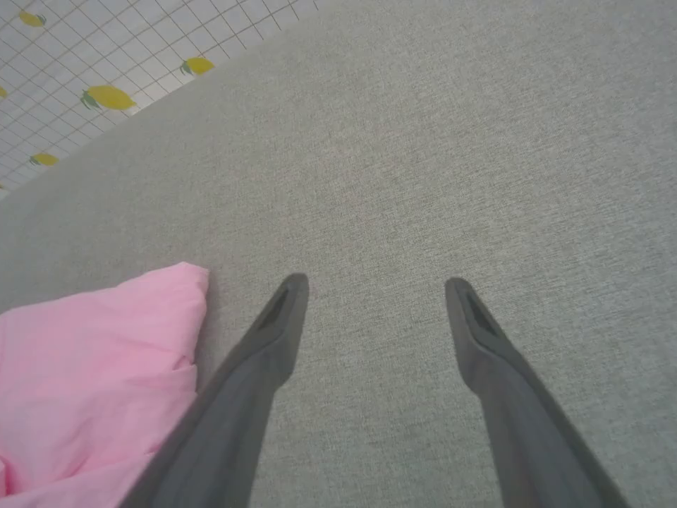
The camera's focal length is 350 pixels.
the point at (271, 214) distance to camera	9 inches
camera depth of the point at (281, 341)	3 inches
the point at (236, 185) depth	10 inches
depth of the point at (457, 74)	9 inches
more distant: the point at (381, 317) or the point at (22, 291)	the point at (22, 291)
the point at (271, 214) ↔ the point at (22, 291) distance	11 inches
